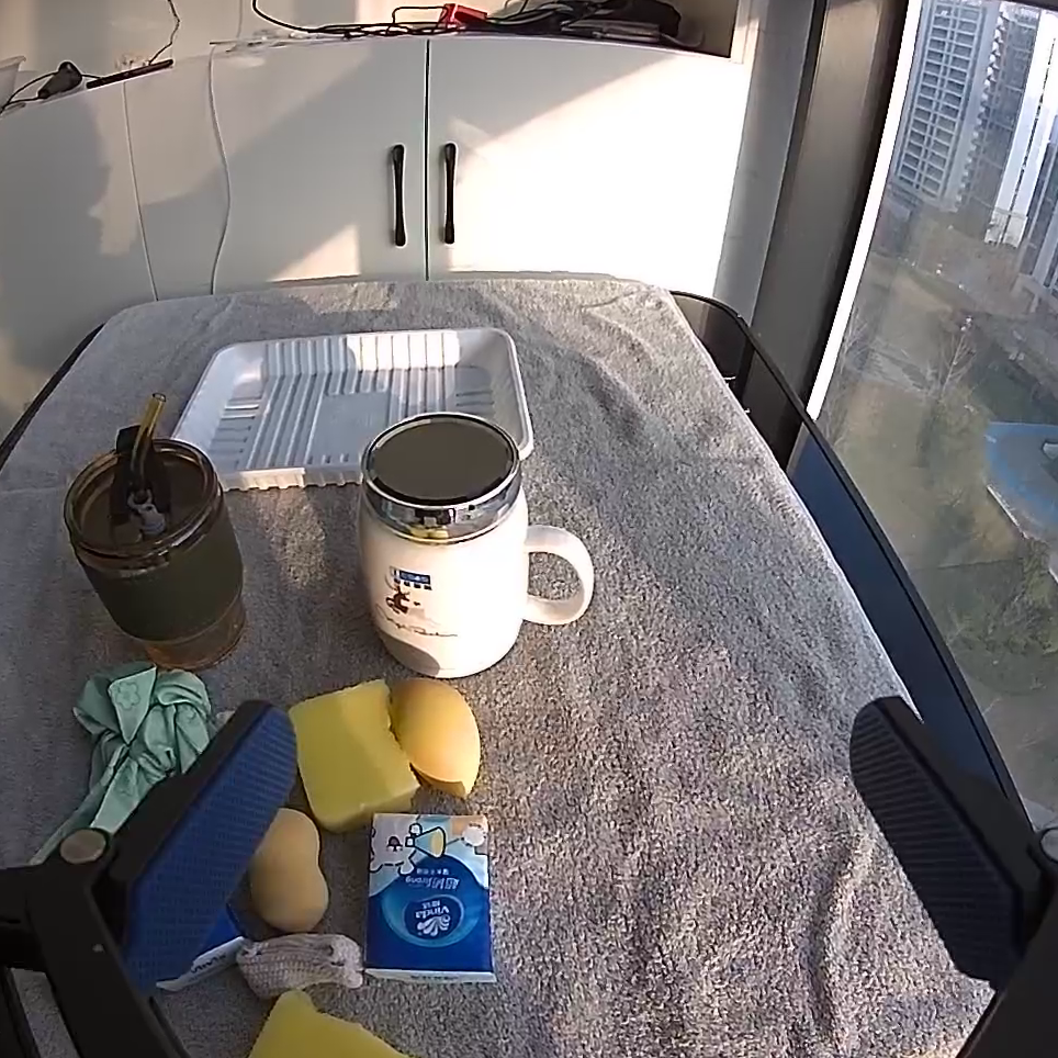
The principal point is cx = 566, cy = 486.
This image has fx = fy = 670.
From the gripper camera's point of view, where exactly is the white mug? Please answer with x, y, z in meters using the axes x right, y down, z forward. (-0.055, 0.015, 0.300)
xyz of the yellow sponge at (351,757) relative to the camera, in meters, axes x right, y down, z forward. (-0.103, 0.116, 0.291)
